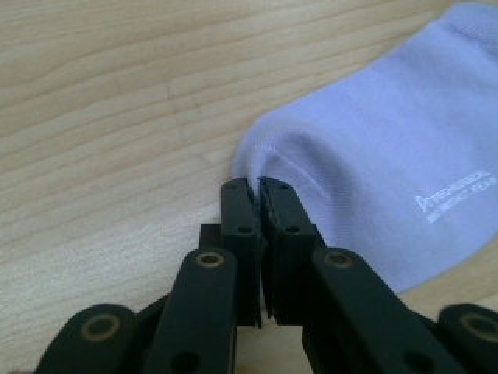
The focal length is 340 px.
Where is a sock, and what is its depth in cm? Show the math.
Pixel: (408, 150)
Endpoints: (373, 63), (478, 246)
Apparent size = sqrt((478 - 373)^2 + (246 - 63)^2) = 211 px
Actual size: about 8.0 cm
Depth = focal length * actual size / apparent size = 340 * 8.0 / 211 = 12.9 cm
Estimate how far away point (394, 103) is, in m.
0.128
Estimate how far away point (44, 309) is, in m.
0.107
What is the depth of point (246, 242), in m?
0.076
